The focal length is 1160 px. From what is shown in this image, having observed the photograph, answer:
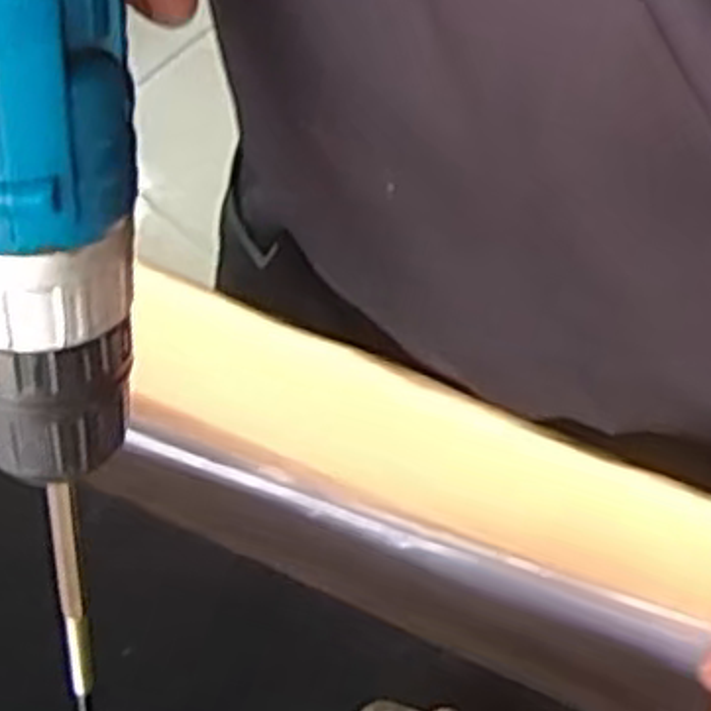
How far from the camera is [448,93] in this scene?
25.4 cm

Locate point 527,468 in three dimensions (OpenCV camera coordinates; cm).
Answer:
(6.0, 3.9, 39.9)

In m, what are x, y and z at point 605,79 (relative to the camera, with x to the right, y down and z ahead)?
(0.048, -0.052, 0.225)

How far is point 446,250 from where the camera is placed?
0.300 metres

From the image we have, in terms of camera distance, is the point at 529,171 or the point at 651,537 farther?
the point at 651,537

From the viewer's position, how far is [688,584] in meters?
0.405

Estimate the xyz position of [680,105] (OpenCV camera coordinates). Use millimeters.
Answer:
(61, -46, 220)

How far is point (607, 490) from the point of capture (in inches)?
15.34

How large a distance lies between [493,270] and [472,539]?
17.5 cm

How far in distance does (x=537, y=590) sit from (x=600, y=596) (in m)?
0.027

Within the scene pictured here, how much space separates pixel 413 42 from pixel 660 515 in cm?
20.3

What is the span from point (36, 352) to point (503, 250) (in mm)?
114

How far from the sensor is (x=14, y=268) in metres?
0.250

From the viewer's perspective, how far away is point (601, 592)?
1.430 ft

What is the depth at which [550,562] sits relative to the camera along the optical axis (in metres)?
0.435

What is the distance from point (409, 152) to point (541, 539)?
19.8 centimetres

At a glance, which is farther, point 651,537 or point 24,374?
point 651,537

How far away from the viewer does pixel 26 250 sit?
24.6cm

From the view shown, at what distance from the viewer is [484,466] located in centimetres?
40.6
